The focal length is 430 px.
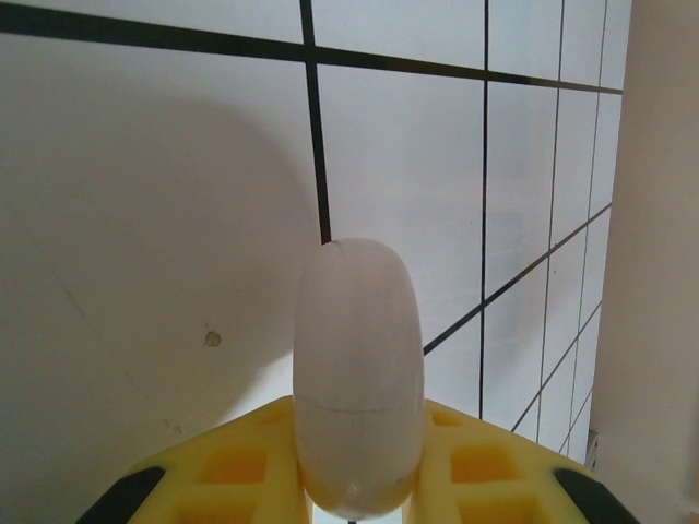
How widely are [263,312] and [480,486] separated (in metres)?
0.060

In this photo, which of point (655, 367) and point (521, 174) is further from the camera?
point (655, 367)

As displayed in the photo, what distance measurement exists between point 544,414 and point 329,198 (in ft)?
0.938

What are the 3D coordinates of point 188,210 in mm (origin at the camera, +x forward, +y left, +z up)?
(84, 31, 11)

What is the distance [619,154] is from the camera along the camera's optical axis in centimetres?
44.8

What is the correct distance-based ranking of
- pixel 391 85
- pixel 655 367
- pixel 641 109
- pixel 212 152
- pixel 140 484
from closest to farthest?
pixel 140 484 < pixel 212 152 < pixel 391 85 < pixel 641 109 < pixel 655 367

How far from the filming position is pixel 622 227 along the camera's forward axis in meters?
0.465

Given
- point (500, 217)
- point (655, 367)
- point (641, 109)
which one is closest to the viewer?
point (500, 217)

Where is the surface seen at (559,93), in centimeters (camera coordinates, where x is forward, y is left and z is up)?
(24.8, -12.3, 9.9)

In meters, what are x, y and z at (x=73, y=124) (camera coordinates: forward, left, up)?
(0.068, 0.043, 0.022)

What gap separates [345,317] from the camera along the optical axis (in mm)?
67

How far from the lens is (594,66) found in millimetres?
298

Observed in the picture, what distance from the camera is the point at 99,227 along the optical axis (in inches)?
2.86

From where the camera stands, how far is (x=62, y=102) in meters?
0.066

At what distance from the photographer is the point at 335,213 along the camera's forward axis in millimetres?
117

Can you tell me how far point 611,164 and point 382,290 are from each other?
1.328 ft

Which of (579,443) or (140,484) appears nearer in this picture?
(140,484)

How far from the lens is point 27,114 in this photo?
0.063 m

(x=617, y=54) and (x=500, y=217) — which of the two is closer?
(x=500, y=217)

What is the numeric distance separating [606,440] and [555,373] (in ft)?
0.993

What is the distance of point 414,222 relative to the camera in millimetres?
147

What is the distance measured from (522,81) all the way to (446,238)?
0.319 feet
